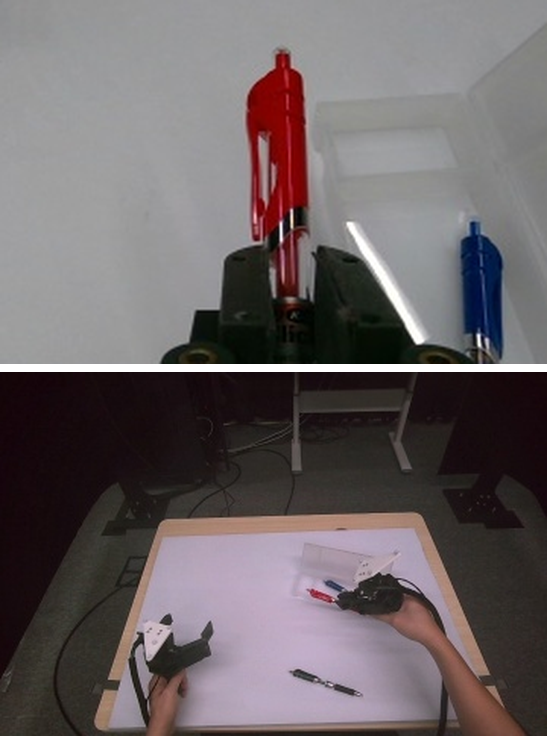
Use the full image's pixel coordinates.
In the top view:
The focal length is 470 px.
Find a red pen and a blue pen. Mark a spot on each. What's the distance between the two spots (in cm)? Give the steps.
Red pen: pixel (279, 132), depth ~ 10.1 cm
Blue pen: pixel (483, 285), depth ~ 18.3 cm
Gap in the image plane ~ 9.5 cm
Depth gap = 18.3 - 10.1 = 8.2 cm
Total distance = sqrt(gap in the image plane**2 + depth gap**2) = sqrt(9.5**2 + 8.2**2) = 12.5 cm
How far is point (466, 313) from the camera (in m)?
0.18
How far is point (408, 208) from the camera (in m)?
0.21
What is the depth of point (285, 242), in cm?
9.5
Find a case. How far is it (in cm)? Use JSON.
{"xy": [543, 208], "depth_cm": 18.4}
